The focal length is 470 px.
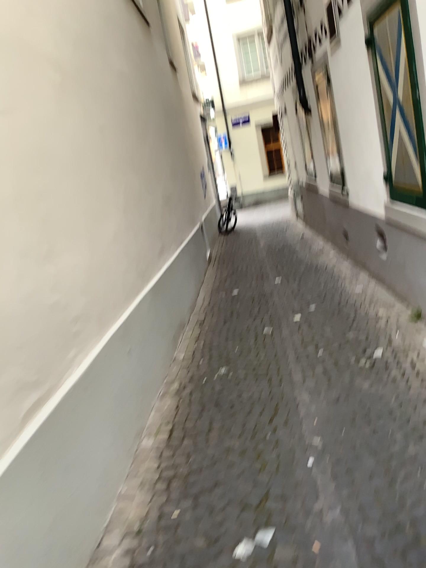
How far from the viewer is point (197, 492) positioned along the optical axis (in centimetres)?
232

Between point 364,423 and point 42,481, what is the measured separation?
173 centimetres

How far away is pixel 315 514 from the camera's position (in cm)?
207

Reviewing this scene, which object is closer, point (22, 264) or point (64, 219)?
point (22, 264)

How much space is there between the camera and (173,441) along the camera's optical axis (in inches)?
110

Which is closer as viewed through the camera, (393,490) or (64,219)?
(393,490)

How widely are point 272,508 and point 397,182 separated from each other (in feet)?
9.18

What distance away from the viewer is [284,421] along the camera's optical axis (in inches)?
112

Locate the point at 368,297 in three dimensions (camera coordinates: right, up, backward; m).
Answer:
(1.56, -0.15, -4.77)

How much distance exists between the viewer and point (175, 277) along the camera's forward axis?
468cm

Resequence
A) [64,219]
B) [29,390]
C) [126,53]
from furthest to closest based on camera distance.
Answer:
[126,53]
[64,219]
[29,390]

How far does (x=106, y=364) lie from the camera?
102 inches

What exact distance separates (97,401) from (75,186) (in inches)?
46.1

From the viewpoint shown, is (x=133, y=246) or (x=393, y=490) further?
(x=133, y=246)

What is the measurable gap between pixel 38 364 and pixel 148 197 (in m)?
2.73

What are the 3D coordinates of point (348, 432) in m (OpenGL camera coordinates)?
(0.74, -0.82, -2.59)

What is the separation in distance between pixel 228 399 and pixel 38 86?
86.6 inches

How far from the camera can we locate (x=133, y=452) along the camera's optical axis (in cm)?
271

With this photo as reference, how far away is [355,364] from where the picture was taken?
3.40 m

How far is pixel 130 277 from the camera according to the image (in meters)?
3.43

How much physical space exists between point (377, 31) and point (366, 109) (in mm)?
844

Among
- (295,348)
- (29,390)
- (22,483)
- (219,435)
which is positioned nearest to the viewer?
(22,483)

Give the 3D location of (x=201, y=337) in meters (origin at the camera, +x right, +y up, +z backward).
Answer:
(-0.12, -0.53, -4.57)
